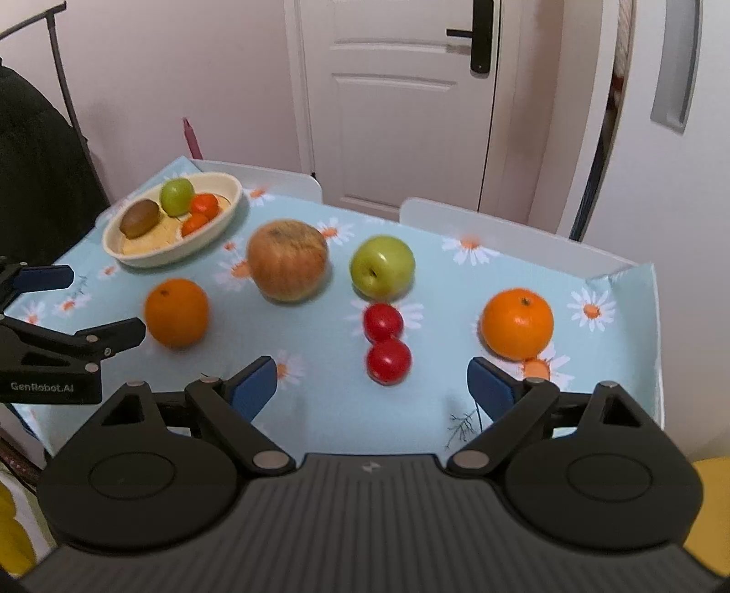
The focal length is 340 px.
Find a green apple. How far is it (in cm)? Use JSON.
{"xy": [383, 264], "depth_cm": 27.0}
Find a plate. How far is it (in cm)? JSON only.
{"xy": [221, 184], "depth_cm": 43.6}
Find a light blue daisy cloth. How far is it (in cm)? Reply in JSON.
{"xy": [325, 406], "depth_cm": 22.5}
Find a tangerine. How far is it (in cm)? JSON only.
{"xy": [518, 322], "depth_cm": 22.9}
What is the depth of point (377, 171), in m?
1.37
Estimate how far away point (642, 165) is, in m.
0.26
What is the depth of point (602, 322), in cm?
26.5
